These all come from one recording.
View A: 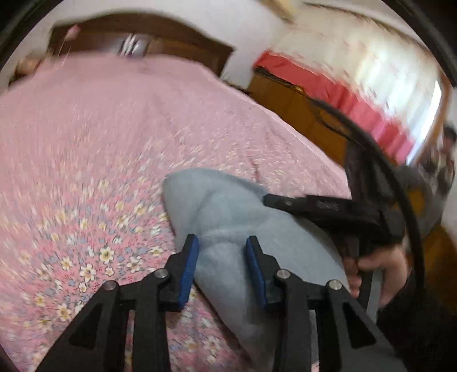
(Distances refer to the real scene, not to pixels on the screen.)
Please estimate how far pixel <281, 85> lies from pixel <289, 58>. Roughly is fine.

0.5 metres

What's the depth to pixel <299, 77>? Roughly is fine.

1.8 metres

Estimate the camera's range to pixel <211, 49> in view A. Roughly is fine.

1.6 metres

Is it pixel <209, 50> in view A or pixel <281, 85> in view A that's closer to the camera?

pixel <209, 50> in view A

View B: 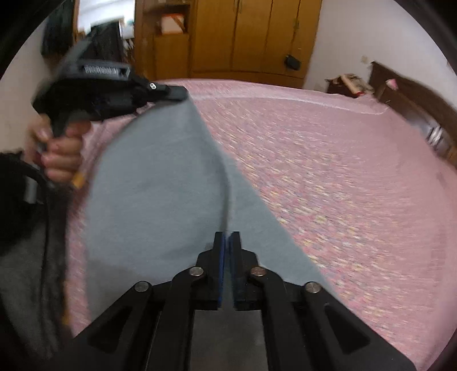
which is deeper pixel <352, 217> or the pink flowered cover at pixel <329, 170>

the pink flowered cover at pixel <329, 170>

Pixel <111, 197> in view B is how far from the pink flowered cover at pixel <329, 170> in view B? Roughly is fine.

0.3 metres

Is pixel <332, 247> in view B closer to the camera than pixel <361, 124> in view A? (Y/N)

Y

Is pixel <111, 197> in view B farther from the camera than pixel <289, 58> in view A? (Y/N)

N

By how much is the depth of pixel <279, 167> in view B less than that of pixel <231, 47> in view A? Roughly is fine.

1.4 metres

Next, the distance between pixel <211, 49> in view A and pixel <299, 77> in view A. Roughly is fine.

1.2 metres

